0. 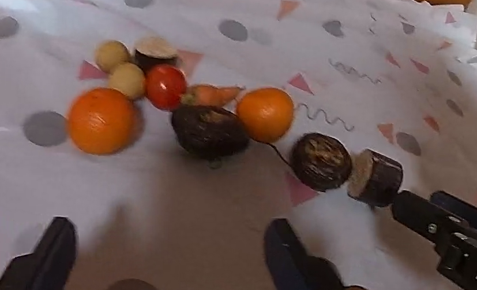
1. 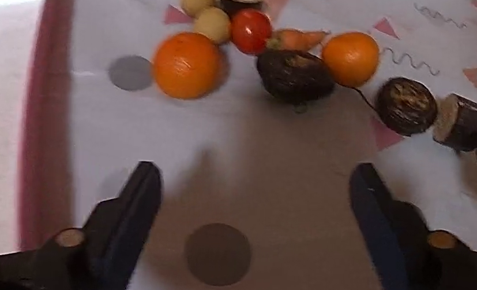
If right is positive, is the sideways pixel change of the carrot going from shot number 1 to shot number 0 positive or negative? negative
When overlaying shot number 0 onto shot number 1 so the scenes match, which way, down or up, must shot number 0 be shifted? up
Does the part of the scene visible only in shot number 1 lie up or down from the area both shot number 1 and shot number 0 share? down
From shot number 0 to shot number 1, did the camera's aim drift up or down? down
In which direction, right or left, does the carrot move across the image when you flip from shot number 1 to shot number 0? left
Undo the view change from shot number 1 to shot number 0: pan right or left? left
